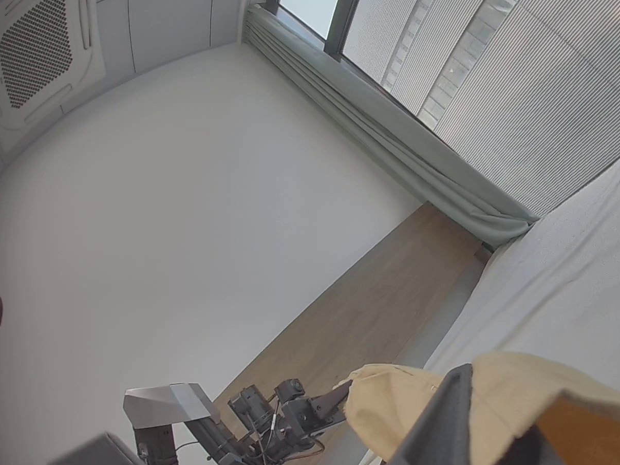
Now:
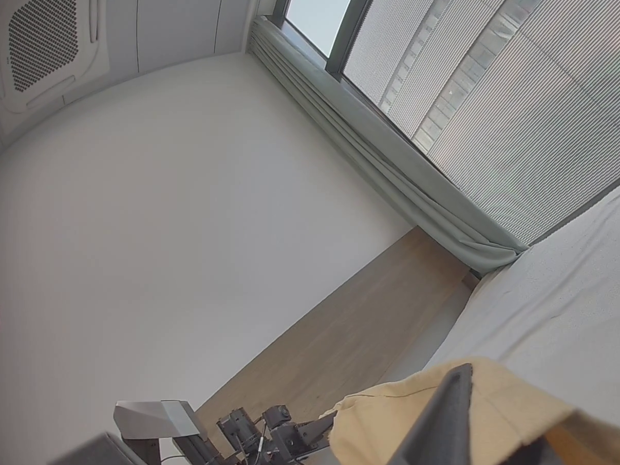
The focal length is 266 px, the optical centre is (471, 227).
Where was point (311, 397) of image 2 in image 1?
[330, 376]
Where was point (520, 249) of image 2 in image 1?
[532, 220]
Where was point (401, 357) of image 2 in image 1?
[417, 333]
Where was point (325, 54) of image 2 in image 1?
[323, 36]
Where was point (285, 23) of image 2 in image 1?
[280, 9]
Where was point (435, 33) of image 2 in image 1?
[432, 11]
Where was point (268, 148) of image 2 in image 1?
[272, 135]
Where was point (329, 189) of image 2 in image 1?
[336, 172]
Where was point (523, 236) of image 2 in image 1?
[534, 206]
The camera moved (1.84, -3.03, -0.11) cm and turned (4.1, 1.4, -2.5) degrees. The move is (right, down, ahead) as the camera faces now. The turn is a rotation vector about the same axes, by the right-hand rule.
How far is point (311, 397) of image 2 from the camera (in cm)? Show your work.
Match in image 1: (330, 376)
Lens distortion: too large to triangulate
Estimated depth: about 74.8 cm
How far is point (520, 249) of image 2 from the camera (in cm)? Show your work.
Match in image 1: (532, 220)
Lens distortion: small
With the camera's turn undone = (532, 220) rotated by (-4.1, -1.4, 2.5) degrees = (525, 242)
Shift in y = 242 - 249 = -7 px, too small to triangulate
Estimated depth: about 135.3 cm
